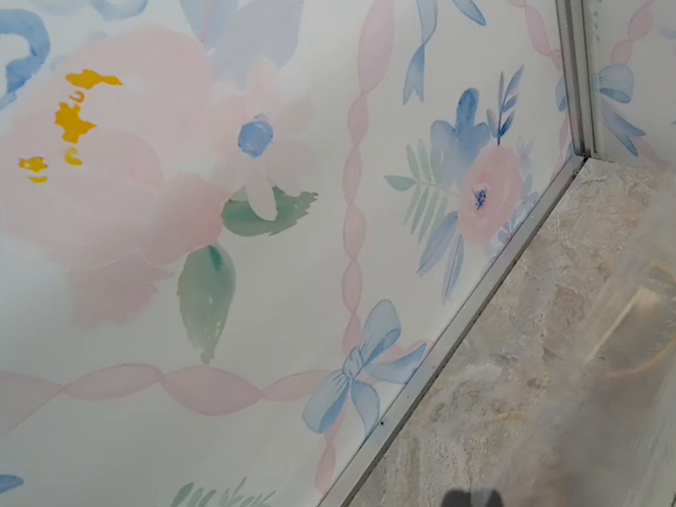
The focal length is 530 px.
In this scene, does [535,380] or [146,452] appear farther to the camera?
[535,380]

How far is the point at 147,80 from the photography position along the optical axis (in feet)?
1.28

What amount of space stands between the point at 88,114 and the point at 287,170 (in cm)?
15.0

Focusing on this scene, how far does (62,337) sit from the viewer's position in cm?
40.2

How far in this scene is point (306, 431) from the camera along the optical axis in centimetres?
56.7

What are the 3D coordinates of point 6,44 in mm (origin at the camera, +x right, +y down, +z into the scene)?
(-175, -110, 341)

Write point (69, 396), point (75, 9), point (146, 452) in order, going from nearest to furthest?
1. point (75, 9)
2. point (69, 396)
3. point (146, 452)

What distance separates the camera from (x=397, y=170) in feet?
1.84

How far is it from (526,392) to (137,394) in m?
0.36

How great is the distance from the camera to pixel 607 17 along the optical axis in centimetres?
64.9

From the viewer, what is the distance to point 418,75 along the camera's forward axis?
1.794 ft

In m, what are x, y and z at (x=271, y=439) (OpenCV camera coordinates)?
(-0.053, 0.160, 0.540)

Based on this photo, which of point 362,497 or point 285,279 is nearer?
point 285,279

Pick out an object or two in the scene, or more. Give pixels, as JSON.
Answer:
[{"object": "film", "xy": [629, 384]}]

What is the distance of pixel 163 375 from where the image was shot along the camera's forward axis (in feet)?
1.49

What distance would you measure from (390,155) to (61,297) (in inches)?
11.65

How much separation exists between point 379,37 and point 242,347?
0.29 meters

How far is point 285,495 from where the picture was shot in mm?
569
